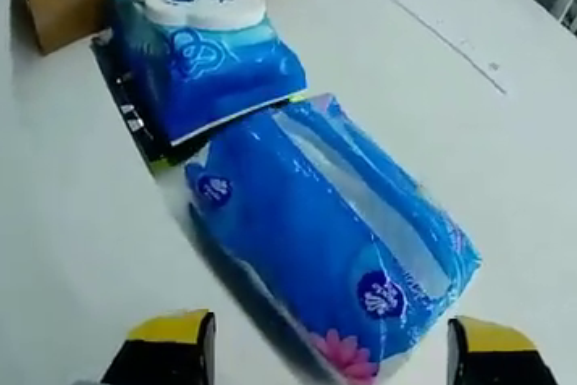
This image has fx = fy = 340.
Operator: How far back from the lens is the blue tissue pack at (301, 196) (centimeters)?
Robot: about 14 cm
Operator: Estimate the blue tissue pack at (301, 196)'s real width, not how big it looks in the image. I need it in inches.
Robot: about 3 in
